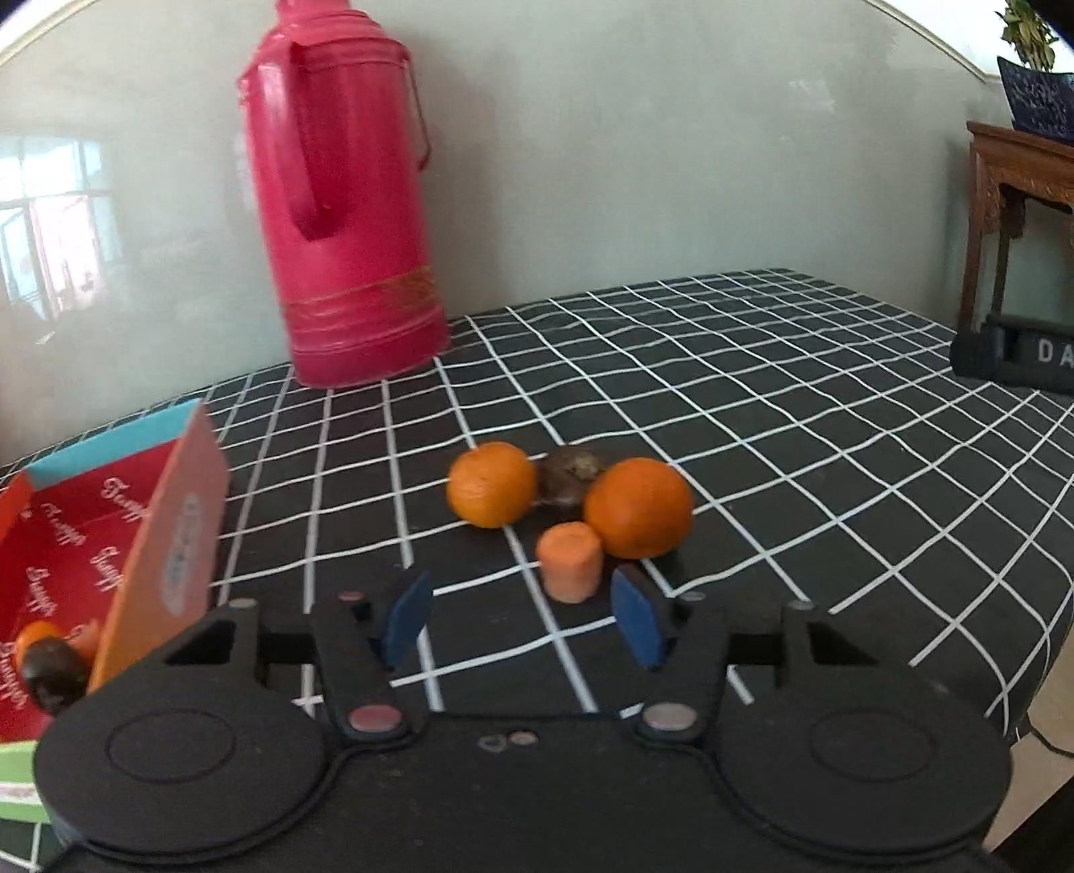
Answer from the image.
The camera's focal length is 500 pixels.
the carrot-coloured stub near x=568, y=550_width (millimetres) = 22
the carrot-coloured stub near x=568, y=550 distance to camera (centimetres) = 17.0
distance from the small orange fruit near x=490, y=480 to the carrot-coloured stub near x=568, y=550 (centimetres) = 4.9
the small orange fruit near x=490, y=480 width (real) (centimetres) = 3.7
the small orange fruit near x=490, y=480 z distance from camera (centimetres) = 20.3
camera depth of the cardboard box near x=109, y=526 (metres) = 0.238
